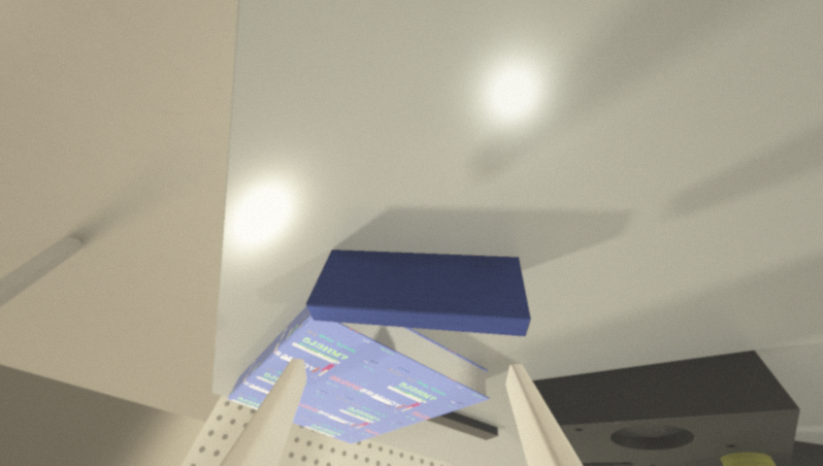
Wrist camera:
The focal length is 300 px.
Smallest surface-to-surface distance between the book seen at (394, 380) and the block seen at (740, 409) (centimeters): 3.8
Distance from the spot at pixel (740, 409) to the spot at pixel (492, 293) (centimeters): 17.7
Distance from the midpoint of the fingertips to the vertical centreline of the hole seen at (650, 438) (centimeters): 21.1
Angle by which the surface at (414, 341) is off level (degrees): 90
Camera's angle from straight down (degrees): 41
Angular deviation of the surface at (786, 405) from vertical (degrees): 2
